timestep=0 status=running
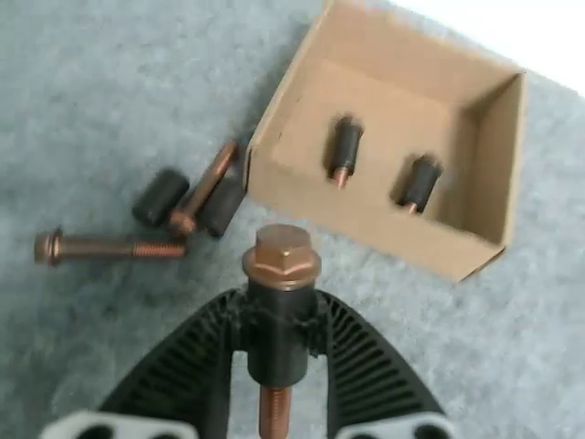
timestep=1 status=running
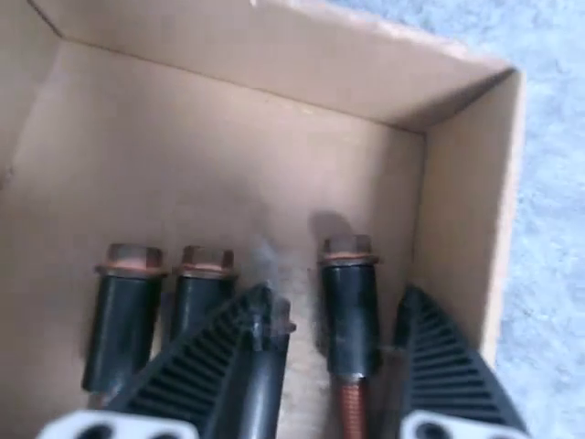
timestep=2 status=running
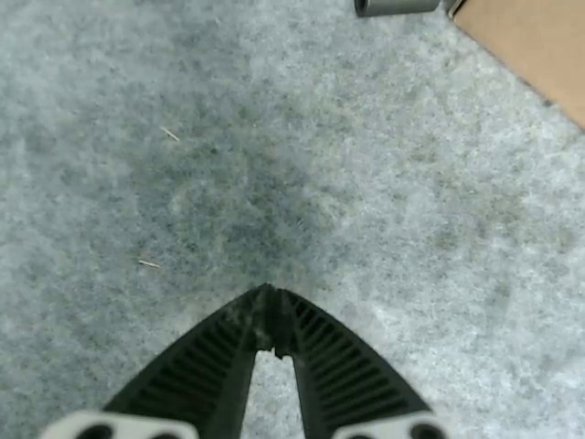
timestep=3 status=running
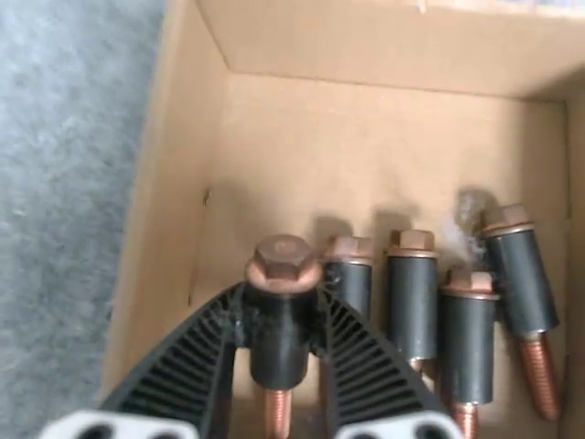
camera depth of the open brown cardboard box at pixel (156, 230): 129 mm
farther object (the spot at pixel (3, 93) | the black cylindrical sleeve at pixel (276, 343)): the spot at pixel (3, 93)
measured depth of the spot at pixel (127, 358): 119 mm
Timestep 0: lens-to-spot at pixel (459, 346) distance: 243 mm
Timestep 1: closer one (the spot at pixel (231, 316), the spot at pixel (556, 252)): the spot at pixel (231, 316)
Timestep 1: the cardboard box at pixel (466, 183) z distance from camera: 129 mm
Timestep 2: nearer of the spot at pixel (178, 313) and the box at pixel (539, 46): the spot at pixel (178, 313)
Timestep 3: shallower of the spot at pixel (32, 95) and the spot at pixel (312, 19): the spot at pixel (312, 19)
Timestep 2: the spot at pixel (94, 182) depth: 149 mm
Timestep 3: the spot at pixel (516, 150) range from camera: 167 mm
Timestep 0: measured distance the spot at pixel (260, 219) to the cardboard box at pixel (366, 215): 67 mm
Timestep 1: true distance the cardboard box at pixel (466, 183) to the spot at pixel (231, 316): 82 mm
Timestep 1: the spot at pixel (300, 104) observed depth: 159 mm
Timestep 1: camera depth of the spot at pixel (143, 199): 146 mm
